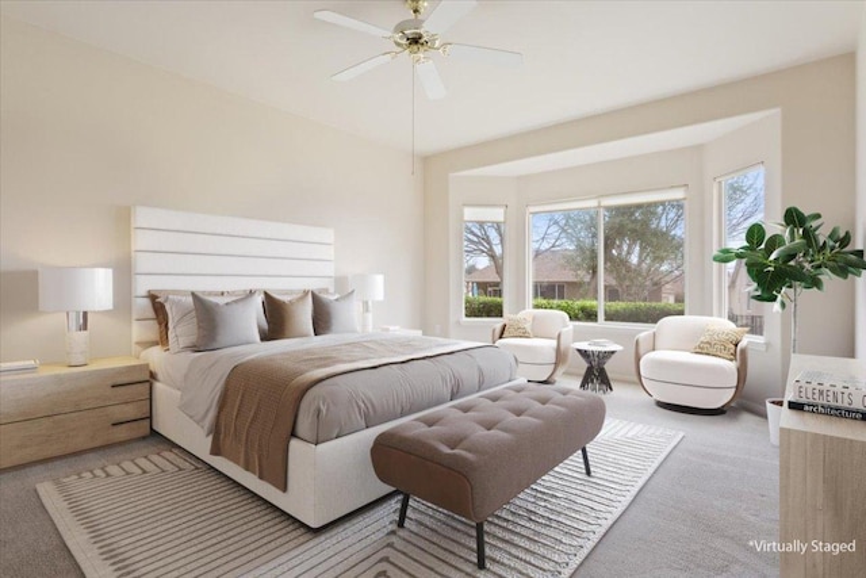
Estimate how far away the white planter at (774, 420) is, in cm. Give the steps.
Edges: (777, 398), (772, 445)
Physical size ≈ 33.7 cm
Apparent size = sqrt((777 - 772)^2 + (445 - 398)^2) = 47 px
Focal length ≈ 430 px
Distance = focal length * physical size / apparent size = 430 * 33.7 / 47 = 308.3 cm
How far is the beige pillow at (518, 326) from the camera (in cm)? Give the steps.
Edges: (501, 332), (531, 332)
Physical size ≈ 35.6 cm
Apparent size = 531 - 501 = 30 px
Distance = focal length * physical size / apparent size = 430 * 35.6 / 30 = 510.3 cm
